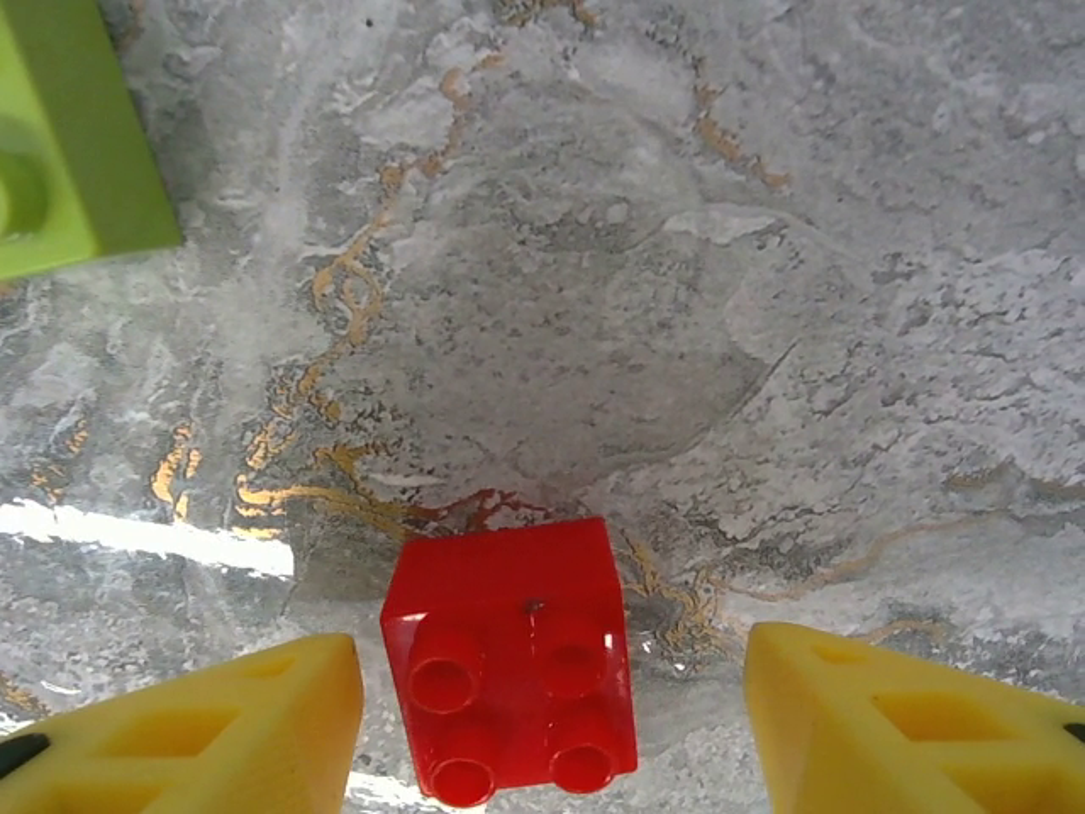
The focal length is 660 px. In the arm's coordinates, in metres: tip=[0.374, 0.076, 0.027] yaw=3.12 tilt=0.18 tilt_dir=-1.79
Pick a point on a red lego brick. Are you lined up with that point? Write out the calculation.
Red lego brick: pixel (502, 623)
Where the gripper would land: (552, 658)
Offset right in the image ~ -0.007 m
Offset up in the image ~ 0.009 m
Image right, in the arm's axes = (cos(yaw), sin(yaw)) = (cos(3.12), sin(3.12)) = (-1.000, 0.022)
Image up, in the arm's axes = (-sin(yaw), cos(yaw)) = (-0.022, -1.000)
Move = offset right * image right + offset up * image up = -0.007 * (-1.000, 0.022) + 0.009 * (-0.022, -1.000) = (0.007, -0.009) m
New position = tip + move = (0.374, 0.076) + (0.007, -0.009) = (0.381, 0.067) m
Distance to move = sqrt(0.007**2 + (-0.009)**2) = 0.011 m
Lined up (within 0.02 m)? 0.011 < 0.02, so yes
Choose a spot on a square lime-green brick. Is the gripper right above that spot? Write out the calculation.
Square lime-green brick: pixel (80, 185)
Where the gripper would land: (552, 658)
Offset right in the image ~ -0.049 m
Offset up in the image ~ 0.064 m
Image right, in the arm's axes = (cos(yaw), sin(yaw)) = (cos(3.12), sin(3.12)) = (-1.000, 0.022)
Image up, in the arm's axes = (-sin(yaw), cos(yaw)) = (-0.022, -1.000)
Move = offset right * image right + offset up * image up = -0.049 * (-1.000, 0.022) + 0.064 * (-0.022, -1.000) = (0.048, -0.065) m
New position = tip + move = (0.374, 0.076) + (0.048, -0.065) = (0.422, 0.011) m
Distance to move = sqrt(0.048**2 + (-0.065)**2) = 0.081 m
Lined up (within 0.02 m)? 0.081 >= 0.02, so no
